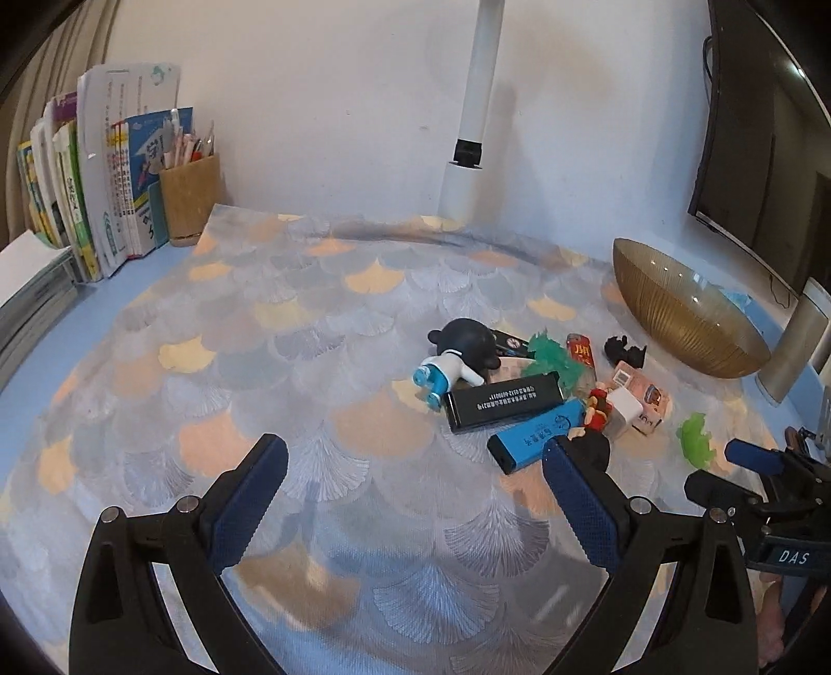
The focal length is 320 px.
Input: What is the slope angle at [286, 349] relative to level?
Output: 0°
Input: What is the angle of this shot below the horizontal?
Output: 38°
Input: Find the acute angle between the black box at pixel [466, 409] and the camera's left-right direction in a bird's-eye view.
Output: 14°
